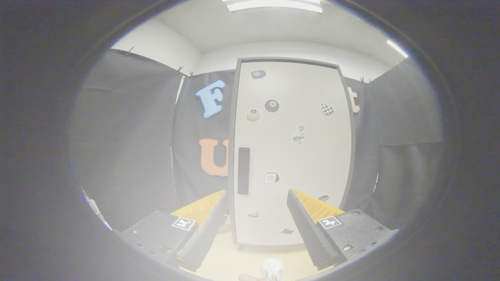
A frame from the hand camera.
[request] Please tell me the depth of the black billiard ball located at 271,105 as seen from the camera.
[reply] Approx. 13.7 inches
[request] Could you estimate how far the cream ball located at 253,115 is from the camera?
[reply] Approx. 14.1 inches
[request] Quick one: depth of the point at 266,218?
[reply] Approx. 14.0 inches
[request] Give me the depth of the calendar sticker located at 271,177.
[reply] Approx. 13.8 inches
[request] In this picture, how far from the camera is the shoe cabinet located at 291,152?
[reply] Approx. 13.4 inches
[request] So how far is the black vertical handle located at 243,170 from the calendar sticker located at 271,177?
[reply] Approx. 3.3 inches
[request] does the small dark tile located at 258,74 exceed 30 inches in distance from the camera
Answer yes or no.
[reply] No
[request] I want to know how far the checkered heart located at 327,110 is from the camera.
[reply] Approx. 12.6 inches
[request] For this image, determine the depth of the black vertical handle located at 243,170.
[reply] Approx. 14.3 inches
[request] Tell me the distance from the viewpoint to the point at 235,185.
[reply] Approx. 14.6 inches
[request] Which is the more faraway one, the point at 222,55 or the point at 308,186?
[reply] The point at 222,55
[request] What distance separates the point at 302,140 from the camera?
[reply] Approx. 13.2 inches
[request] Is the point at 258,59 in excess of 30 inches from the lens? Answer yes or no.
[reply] No
